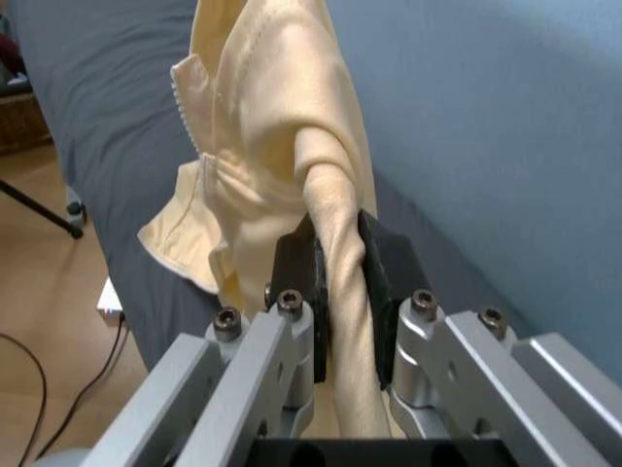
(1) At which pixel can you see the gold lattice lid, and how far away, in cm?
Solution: No gold lattice lid in view, so I can't say.
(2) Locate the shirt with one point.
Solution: (x=273, y=118)
